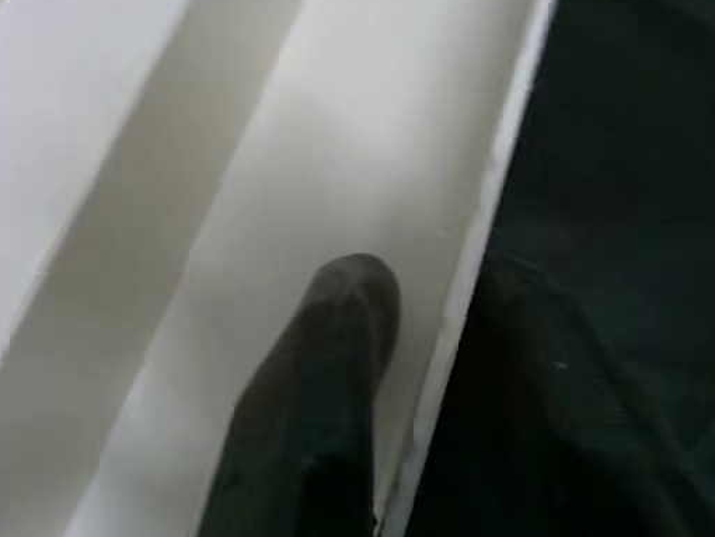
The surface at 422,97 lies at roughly 14.9 cm from the camera.
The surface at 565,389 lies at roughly 6.0 cm from the camera.
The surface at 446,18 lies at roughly 15.2 cm from the camera.
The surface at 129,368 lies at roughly 13.6 cm from the camera.
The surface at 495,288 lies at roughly 7.3 cm from the camera.
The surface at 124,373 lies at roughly 13.5 cm from the camera.
